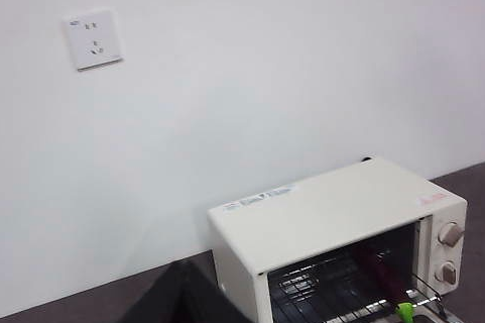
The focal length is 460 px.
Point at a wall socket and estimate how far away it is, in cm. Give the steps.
Location: (92, 37)
Edges: (70, 45), (116, 34)
Apparent size = sqrt((116 - 70)**2 + (45 - 34)**2) = 47 px
Physical size ~ 8.4 cm
Depth = focal length * physical size / apparent size = 460 * 8.4 / 47 = 82.2 cm
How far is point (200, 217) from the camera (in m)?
1.030
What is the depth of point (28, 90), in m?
0.822
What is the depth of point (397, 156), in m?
1.120
